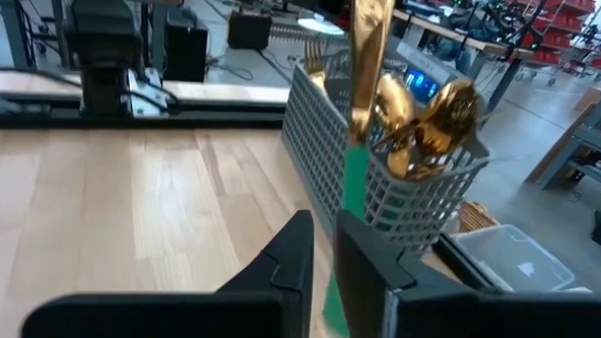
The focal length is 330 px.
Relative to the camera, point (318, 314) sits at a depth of 11.9 inches.
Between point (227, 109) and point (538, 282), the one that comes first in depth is point (227, 109).
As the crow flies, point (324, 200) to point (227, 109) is 11.2 inches.
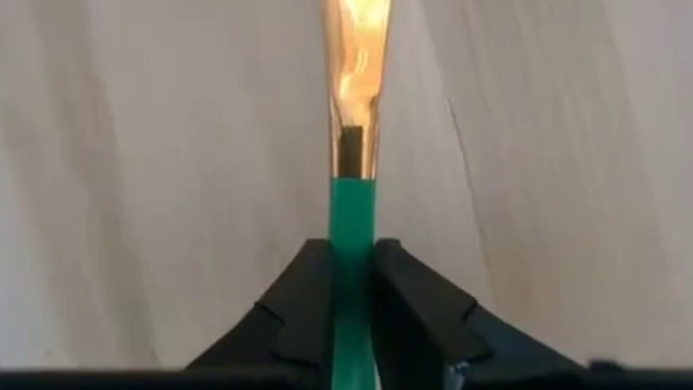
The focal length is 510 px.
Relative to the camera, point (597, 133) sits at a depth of 5.5 inches.
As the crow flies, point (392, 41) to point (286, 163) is 1.7 inches.
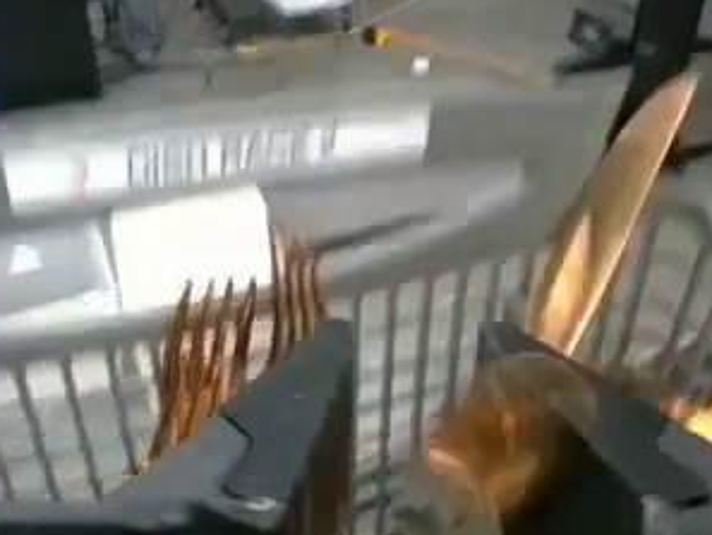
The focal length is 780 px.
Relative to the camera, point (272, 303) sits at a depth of 7.0 inches.
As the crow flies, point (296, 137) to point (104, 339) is 2.7 inches.
